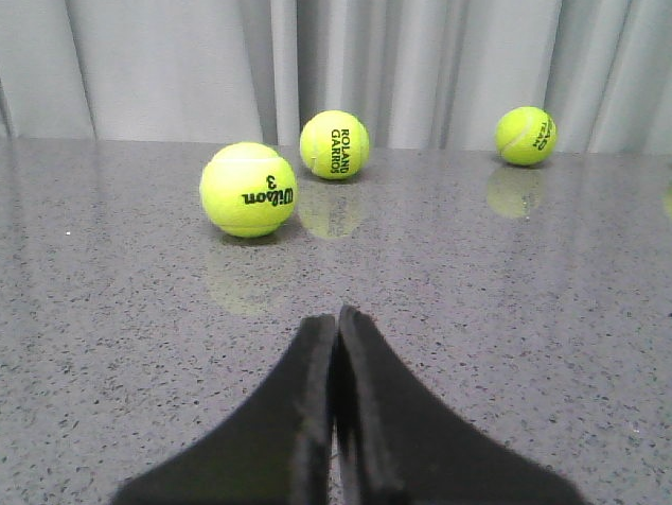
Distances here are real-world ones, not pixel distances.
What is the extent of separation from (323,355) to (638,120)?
0.726 meters

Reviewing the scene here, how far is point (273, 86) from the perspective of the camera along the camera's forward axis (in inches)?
24.75

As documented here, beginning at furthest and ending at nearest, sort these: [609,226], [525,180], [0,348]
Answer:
[525,180] → [609,226] → [0,348]

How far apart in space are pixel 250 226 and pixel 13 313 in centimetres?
14.5

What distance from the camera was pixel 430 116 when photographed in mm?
647

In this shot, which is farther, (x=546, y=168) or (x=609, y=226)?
(x=546, y=168)

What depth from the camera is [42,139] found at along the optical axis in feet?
2.022

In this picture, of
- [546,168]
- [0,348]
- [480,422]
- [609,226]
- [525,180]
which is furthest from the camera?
[546,168]

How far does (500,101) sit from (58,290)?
1.773 feet

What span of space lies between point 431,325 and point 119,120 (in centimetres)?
49.7

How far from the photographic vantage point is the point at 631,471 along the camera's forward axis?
0.202m

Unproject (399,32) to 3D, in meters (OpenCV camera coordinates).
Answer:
(0.074, -0.259, 0.603)

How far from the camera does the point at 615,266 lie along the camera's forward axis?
0.364 m

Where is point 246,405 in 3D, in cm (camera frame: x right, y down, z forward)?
(-1.4, 2.3, 8.0)

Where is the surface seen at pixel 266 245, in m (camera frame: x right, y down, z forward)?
(-0.050, -0.005, 0.374)

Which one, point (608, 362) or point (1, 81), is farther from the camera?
point (1, 81)

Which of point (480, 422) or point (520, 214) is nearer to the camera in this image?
point (480, 422)

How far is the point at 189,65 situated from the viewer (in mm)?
594

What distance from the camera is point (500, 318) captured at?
0.974 feet

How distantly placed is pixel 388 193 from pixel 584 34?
0.347m

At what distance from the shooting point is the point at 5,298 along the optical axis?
296 mm

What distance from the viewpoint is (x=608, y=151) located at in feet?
2.245

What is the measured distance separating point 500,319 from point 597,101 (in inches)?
19.41
